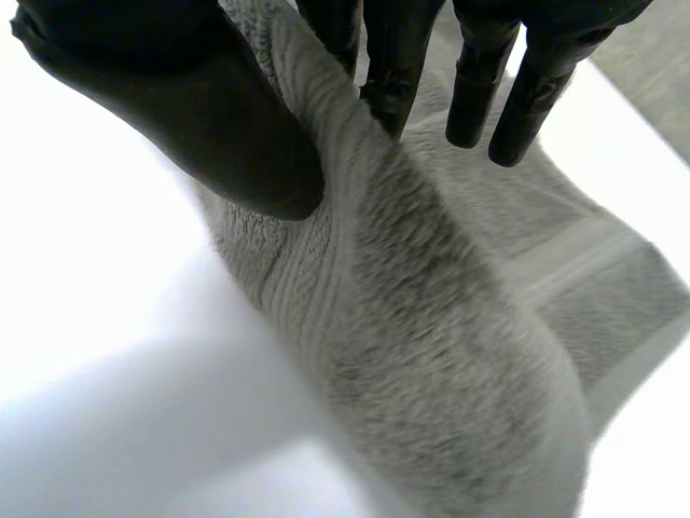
Input: Distance of the spot at <105, 125> from the lens?
Output: ~34.7cm
Input: Distance of the spot at <571, 85> from the lens?
Output: ~57.0cm
Input: Distance of the spot at <682, 147> from the lens?
Output: ~56.0cm
Input: Distance of the spot at <290, 386> from the lens?
Output: ~29.3cm
Input: Distance of the spot at <663, 43> from the lens?
Output: ~56.8cm
Input: Distance of the spot at <685, 138> from the lens?
Output: ~55.8cm
Input: Checking: how far is the spot at <571, 85> from the spot at <105, 125>?
Output: ~56.7cm
